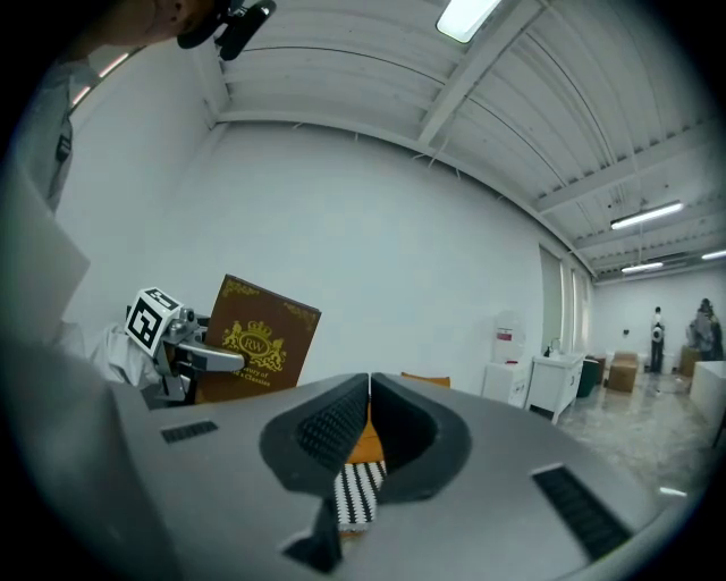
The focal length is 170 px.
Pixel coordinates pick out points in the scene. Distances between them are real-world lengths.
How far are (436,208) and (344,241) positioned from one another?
33.74 inches

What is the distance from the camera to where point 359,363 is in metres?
1.065

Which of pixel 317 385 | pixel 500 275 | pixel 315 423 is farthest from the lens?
pixel 500 275

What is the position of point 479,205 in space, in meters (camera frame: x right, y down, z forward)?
(1.158, -0.827, 1.467)

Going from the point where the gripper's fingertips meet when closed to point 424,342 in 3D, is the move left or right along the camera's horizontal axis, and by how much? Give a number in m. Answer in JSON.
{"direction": "right", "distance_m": 0.440}

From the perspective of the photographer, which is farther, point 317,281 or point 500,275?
point 500,275

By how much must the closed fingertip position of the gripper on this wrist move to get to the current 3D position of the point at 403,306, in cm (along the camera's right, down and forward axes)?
(26.8, 8.9, 107.2)

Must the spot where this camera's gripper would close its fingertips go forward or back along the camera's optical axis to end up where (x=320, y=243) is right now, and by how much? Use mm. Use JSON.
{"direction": "forward", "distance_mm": 988}

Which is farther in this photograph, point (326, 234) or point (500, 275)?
point (500, 275)

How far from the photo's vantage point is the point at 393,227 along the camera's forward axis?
1.220m

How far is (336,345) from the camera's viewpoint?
3.437ft

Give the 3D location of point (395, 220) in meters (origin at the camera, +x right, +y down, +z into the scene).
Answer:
(0.221, -0.498, 1.231)

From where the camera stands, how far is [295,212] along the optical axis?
1074 mm

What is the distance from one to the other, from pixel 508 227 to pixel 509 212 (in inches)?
9.29

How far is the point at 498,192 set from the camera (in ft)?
5.089

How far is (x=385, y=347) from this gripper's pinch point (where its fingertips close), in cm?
108.6

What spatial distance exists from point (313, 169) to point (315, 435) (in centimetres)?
148.9

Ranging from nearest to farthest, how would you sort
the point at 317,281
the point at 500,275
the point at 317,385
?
the point at 317,385, the point at 317,281, the point at 500,275

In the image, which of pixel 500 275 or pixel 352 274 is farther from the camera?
pixel 500 275

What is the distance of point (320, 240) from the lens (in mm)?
1096

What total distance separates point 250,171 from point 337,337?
1.403m

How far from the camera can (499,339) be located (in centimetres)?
125.7

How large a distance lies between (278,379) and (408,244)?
119.8cm

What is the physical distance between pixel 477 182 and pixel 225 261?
243.3 cm

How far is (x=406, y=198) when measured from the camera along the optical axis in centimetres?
127.6

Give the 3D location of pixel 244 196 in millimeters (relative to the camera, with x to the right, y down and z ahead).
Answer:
(-879, -651, 1000)

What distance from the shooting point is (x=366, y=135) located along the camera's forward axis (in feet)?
4.162
